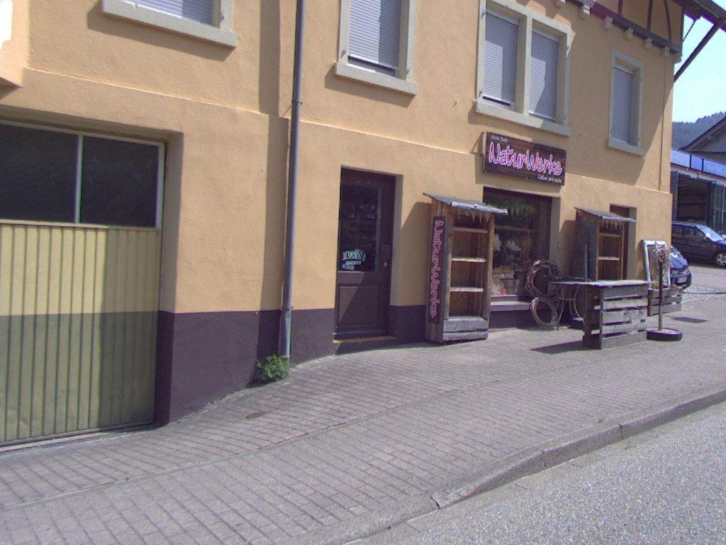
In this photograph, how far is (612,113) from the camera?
10.8 m

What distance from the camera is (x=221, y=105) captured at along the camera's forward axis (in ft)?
21.3

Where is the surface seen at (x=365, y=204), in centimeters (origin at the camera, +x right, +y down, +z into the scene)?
(6, -113, 1031)

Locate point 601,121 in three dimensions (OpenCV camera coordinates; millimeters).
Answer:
(4387, -2673, 10610)

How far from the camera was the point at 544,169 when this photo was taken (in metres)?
9.56

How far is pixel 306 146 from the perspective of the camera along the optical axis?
7.13 metres

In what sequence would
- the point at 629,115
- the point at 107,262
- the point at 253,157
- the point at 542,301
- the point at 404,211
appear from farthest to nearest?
1. the point at 629,115
2. the point at 542,301
3. the point at 404,211
4. the point at 253,157
5. the point at 107,262

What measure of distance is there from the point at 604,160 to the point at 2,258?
9335 mm

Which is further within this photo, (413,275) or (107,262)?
(413,275)

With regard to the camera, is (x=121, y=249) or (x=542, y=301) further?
(x=542, y=301)

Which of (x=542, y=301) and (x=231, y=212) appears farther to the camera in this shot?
(x=542, y=301)

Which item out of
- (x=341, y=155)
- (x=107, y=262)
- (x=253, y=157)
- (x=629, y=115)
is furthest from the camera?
(x=629, y=115)

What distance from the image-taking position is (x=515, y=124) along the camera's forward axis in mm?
9195

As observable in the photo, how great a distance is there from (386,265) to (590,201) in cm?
455

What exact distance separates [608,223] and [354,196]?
15.3 feet

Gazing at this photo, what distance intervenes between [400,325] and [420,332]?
35cm

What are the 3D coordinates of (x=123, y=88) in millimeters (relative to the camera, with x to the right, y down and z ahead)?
(-2280, -1703, 5963)

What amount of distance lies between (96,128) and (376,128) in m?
3.25

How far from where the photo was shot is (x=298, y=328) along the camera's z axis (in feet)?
23.5

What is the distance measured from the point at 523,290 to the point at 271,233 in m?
4.85

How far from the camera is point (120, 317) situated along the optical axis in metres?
6.35

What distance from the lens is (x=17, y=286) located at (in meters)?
5.86

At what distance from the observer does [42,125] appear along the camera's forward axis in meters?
5.82
